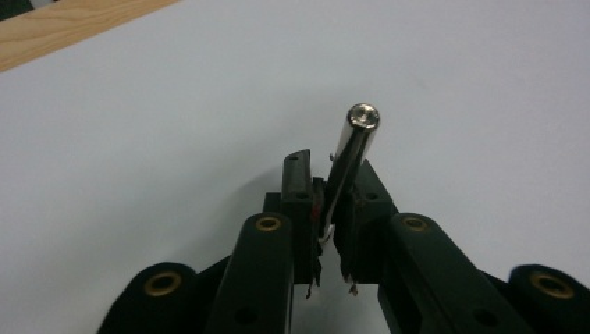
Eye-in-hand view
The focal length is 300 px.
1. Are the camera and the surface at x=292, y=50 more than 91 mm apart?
yes
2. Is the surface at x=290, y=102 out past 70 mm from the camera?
yes
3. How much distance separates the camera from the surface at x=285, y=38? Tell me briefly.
Approximately 165 mm.
